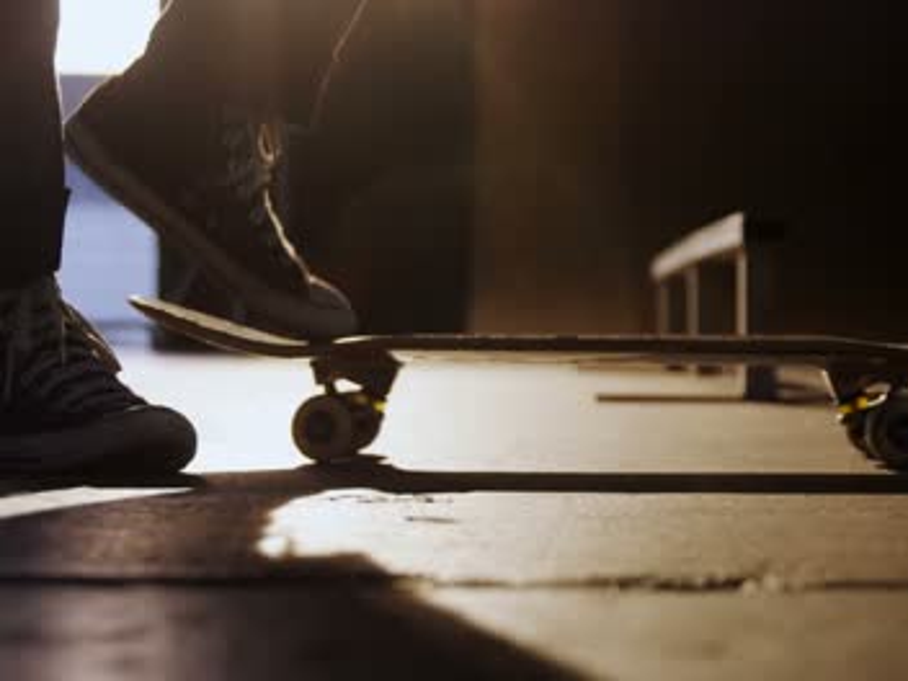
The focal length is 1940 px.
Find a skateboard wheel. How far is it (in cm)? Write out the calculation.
Position in the image: (898, 432)
Opposite edges: (896, 395), (901, 468)
Size in pixels = √((901 - 896)² + (468 - 395)²) = 73 px
True size ≈ 5.9 cm
Distance = focal length × true size / size in pixels = 1940 × 5.9 / 73 = 156.8 cm
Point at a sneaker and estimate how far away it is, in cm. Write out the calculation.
Position in the image: (207, 197)
Opposite edges: (99, 86), (344, 334)
Size in pixels = √((344 - 99)² + (334 - 86)²) = 349 px
True size ≈ 27.2 cm
Distance = focal length × true size / size in pixels = 1940 × 27.2 / 349 = 151.2 cm
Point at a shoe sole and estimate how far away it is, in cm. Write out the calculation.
Position in the image: (199, 243)
Opposite edges: (65, 140), (336, 336)
Size in pixels = √((336 - 65)² + (336 - 140)²) = 334 px
True size ≈ 26.0 cm
Distance = focal length × true size / size in pixels = 1940 × 26.0 / 334 = 151.0 cm
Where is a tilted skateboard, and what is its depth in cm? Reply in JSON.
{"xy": [837, 357], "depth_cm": 157.8}
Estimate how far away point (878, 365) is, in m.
1.588
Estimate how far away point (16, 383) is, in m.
1.414
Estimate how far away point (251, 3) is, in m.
1.534
